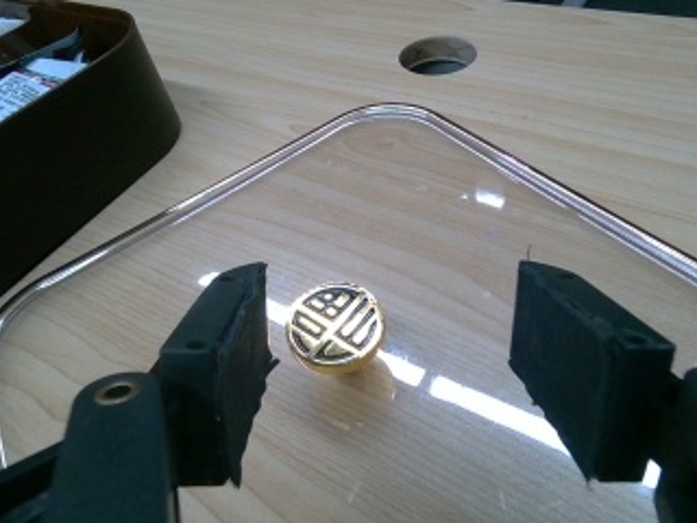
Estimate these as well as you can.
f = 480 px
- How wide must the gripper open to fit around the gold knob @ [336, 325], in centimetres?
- About 3.2 centimetres
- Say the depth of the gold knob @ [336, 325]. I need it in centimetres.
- About 15.5 centimetres
